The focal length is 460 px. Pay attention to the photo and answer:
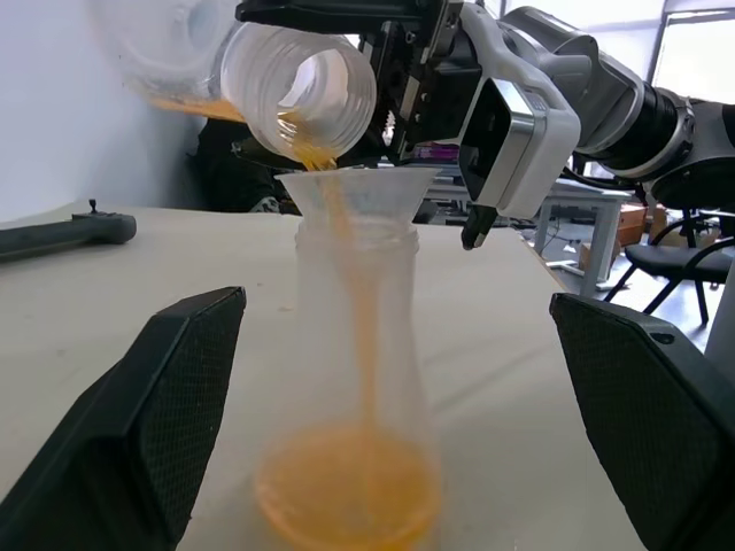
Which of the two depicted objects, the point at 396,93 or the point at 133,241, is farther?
the point at 133,241

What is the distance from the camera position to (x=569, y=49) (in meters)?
0.250

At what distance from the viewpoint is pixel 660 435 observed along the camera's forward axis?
0.066 m

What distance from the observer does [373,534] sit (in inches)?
7.32

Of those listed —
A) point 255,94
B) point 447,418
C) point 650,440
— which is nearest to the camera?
point 650,440

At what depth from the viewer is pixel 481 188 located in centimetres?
17.6

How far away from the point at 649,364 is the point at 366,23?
153 mm

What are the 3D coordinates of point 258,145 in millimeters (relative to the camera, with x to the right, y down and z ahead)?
(-46, -57, 193)

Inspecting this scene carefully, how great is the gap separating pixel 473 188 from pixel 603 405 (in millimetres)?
123

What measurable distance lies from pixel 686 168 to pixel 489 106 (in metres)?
0.223

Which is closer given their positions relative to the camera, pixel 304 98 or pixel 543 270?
pixel 304 98

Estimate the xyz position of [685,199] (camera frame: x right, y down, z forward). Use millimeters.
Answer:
(235, -58, 331)

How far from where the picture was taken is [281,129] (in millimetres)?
183

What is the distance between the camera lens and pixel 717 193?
32.5 centimetres

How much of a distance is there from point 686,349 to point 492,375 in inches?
10.07

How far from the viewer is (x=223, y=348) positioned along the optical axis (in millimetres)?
87

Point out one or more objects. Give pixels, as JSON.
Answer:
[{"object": "funnel", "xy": [362, 184]}, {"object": "orange liquid", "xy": [343, 493]}]

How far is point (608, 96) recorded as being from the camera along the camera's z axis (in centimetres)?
27.8
